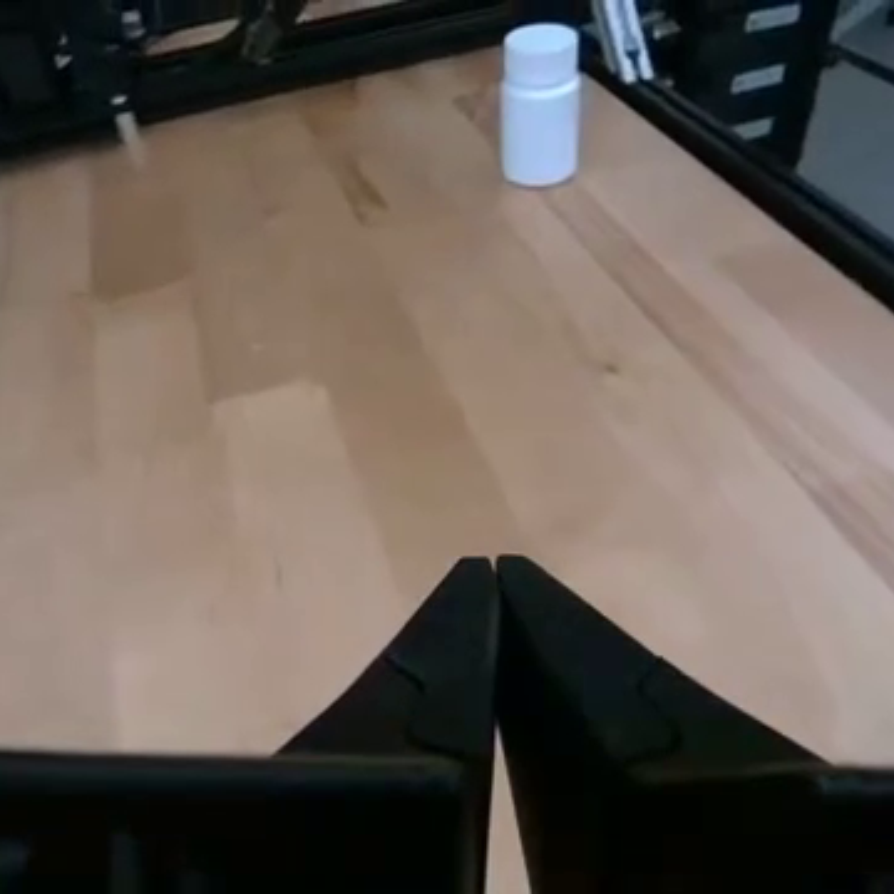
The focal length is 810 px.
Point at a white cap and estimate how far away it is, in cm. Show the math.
Pixel: (542, 45)
Opposite edges: (505, 54), (577, 54)
Apparent size = 577 − 505 = 72 px
Actual size ≈ 3.5 cm
Depth = focal length × actual size / apparent size = 810 × 3.5 / 72 = 39.4 cm
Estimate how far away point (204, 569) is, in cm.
27.7
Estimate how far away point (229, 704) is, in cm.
24.0
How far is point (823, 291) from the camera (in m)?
0.350
